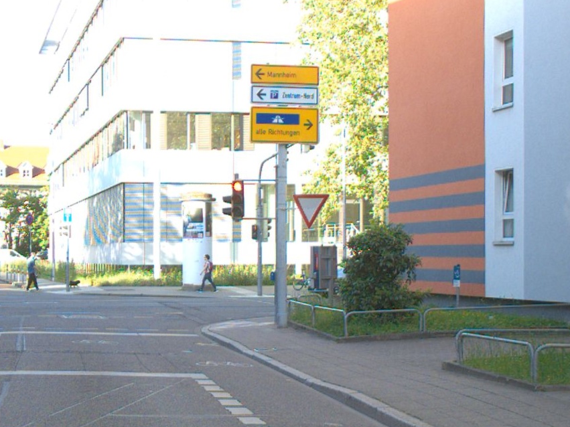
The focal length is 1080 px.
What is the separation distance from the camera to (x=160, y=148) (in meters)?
54.8

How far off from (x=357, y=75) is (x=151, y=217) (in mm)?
18292

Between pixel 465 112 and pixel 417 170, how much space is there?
2858 mm

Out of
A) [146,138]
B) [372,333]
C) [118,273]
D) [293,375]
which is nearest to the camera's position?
[293,375]

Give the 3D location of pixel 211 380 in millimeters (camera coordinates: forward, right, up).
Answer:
(14378, -971, -2125)

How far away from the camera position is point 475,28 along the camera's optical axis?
2538cm

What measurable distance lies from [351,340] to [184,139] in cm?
4526

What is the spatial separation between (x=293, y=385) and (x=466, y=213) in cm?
1246

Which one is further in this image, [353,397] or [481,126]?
[481,126]

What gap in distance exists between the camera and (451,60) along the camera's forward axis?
26515mm

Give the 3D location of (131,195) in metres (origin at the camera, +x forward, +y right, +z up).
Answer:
(58.35, -8.33, 0.97)

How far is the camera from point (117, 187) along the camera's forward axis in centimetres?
6027

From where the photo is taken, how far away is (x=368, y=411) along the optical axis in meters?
11.7

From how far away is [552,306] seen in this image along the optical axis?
807 inches

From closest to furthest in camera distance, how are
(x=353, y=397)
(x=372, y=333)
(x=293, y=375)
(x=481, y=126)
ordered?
(x=353, y=397) < (x=293, y=375) < (x=372, y=333) < (x=481, y=126)

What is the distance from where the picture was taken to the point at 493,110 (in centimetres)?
2446

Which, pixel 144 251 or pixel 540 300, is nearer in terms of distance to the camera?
pixel 540 300

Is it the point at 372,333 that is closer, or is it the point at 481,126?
the point at 372,333

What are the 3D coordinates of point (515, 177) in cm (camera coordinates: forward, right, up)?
(2352, 480, 70)

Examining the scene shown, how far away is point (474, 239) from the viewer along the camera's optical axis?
25.3m

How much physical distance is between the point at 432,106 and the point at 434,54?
47.7 inches

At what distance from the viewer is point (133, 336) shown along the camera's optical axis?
22.3 meters

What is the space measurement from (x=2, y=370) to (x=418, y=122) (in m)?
15.9
